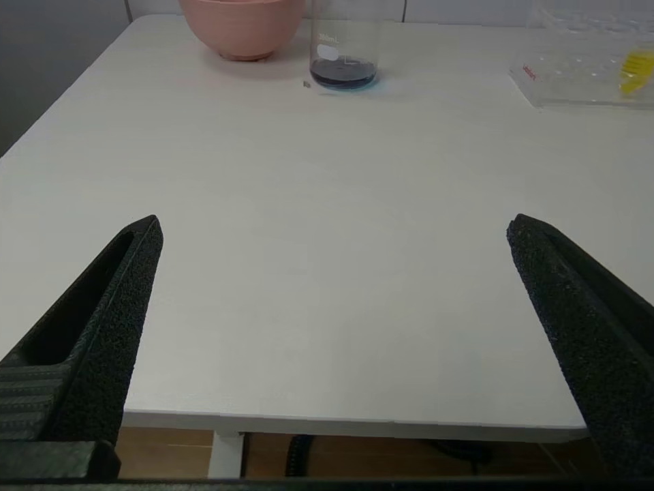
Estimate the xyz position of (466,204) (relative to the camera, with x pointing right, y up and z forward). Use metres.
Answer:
(0.106, 0.031, 0.341)

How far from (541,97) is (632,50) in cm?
9.5

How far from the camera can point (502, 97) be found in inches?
18.35

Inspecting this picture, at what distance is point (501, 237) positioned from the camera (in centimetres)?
31.6

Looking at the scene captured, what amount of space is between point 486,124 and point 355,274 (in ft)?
0.777

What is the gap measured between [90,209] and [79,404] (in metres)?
0.283

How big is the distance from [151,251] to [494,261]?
0.806 feet

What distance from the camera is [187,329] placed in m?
0.247

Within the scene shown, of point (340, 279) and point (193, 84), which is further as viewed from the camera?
point (193, 84)

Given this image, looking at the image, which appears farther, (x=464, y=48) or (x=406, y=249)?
(x=464, y=48)

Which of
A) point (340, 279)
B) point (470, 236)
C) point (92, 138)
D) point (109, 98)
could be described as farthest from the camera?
point (109, 98)

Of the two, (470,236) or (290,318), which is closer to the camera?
(290,318)

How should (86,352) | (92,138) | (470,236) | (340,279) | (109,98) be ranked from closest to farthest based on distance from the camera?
(86,352) < (340,279) < (470,236) < (92,138) < (109,98)

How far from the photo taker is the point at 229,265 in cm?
28.4

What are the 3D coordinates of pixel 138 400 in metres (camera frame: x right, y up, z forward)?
(-0.095, -0.078, 0.216)

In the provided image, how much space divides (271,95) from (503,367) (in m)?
0.338

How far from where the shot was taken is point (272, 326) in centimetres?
25.2

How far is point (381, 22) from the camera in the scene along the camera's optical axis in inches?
17.13

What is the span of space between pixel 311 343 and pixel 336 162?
177 millimetres

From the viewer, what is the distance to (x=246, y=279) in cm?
27.6

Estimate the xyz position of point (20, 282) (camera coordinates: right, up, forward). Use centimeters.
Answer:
(-19.3, -2.3, 26.4)

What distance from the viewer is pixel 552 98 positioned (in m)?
0.465

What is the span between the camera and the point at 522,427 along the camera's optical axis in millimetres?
221
